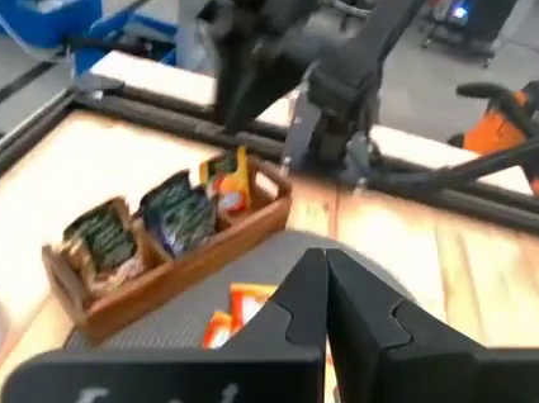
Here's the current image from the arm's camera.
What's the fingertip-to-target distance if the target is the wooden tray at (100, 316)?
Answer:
28.8 cm
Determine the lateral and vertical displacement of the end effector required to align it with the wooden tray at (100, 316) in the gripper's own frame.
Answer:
16.4 cm to the left / 14.9 cm down
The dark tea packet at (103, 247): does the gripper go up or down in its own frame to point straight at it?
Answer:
down
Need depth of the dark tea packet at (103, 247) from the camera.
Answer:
34.0 cm
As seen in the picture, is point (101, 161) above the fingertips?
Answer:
yes
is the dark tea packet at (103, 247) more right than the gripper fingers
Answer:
no
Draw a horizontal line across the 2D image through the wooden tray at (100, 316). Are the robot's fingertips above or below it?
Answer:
above
